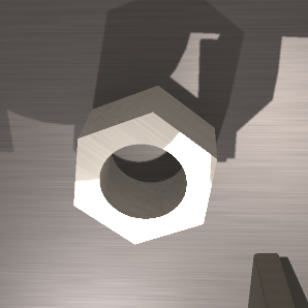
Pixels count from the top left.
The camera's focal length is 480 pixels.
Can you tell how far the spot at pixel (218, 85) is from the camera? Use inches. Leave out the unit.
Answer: 5.6
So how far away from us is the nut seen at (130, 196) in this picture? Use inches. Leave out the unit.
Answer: 6.0
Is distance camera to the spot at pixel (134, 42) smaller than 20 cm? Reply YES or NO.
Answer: YES
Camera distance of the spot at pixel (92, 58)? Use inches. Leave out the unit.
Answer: 5.6
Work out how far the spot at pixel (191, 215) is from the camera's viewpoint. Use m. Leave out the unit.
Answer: 0.141
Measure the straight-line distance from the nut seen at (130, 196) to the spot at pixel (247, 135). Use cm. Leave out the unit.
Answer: 4.1
